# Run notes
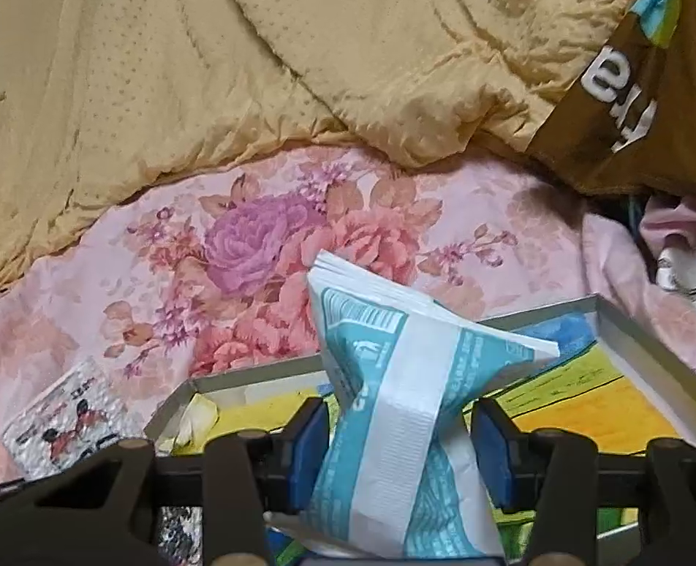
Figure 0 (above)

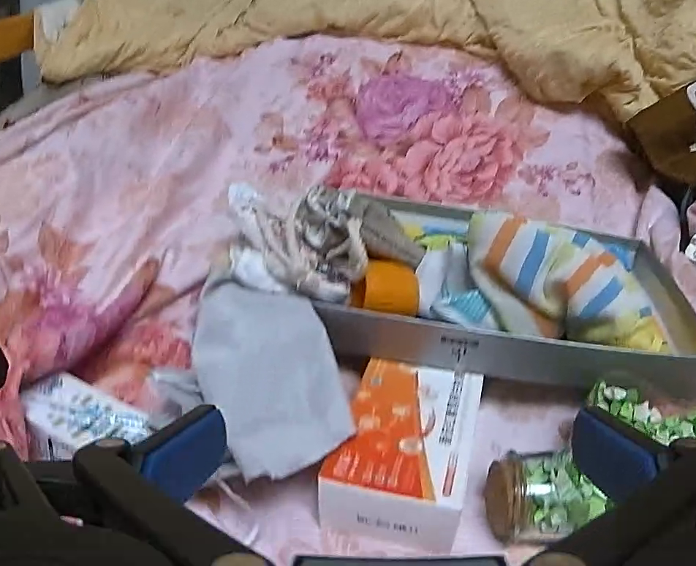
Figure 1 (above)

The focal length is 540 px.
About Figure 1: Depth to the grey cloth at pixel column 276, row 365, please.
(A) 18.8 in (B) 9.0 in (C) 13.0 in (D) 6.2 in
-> C
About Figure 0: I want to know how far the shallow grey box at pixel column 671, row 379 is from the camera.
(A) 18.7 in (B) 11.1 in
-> B
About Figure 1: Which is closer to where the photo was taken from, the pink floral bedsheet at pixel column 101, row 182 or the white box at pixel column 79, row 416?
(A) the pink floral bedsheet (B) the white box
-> B
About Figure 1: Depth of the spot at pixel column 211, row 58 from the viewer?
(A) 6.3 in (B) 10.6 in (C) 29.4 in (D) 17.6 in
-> C
